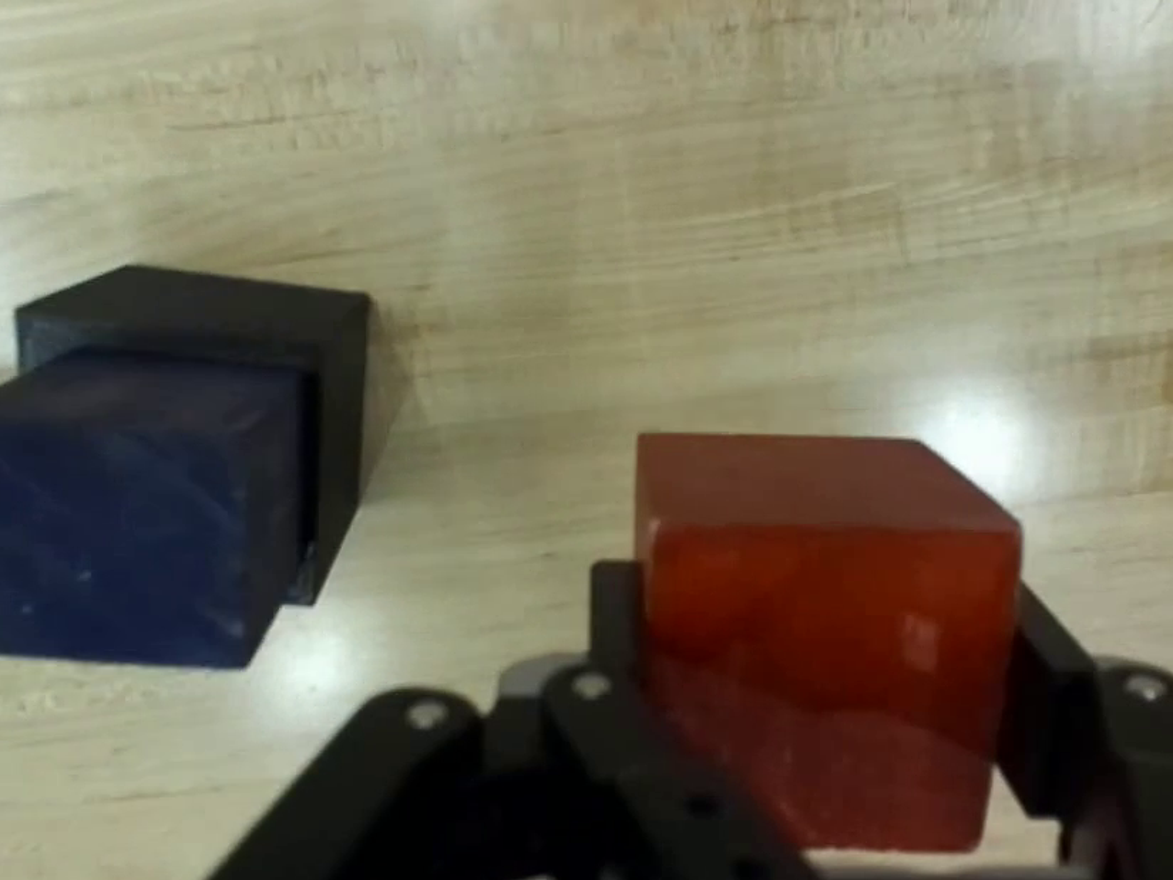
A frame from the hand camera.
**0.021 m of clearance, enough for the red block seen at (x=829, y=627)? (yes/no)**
no

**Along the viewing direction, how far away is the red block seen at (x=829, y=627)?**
Somewhere near 14.1 cm.

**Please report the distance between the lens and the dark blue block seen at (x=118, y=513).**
It's 18.9 cm away.

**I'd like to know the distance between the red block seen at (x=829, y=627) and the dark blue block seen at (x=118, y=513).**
Around 12.9 cm.

